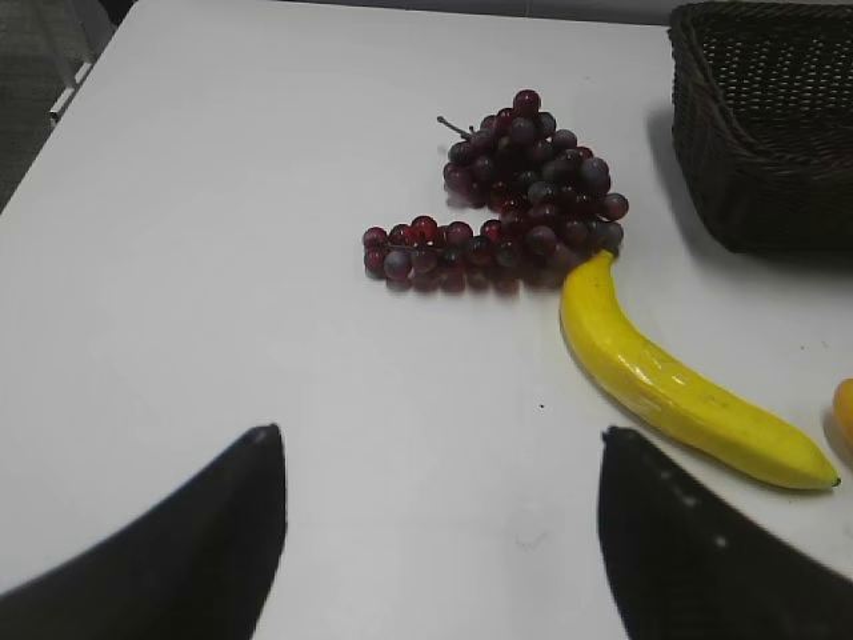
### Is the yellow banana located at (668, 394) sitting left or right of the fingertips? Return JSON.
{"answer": "right"}

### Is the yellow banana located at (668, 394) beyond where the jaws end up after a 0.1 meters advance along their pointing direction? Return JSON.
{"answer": true}

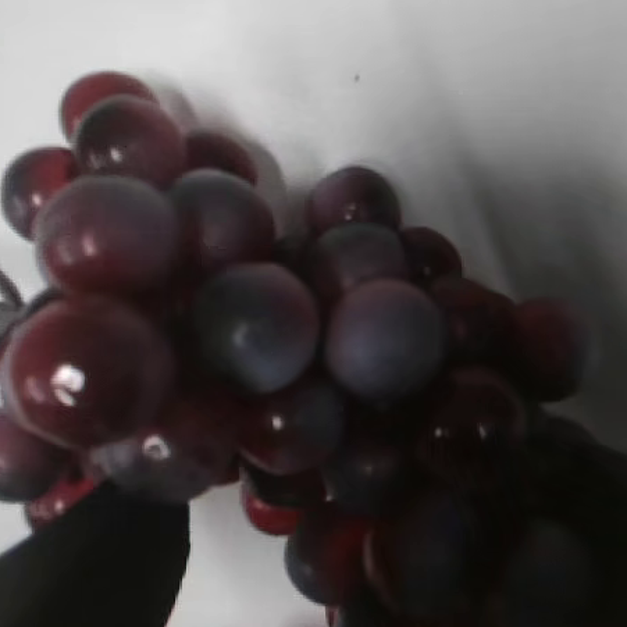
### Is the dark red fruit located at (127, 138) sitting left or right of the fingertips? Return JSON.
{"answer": "left"}

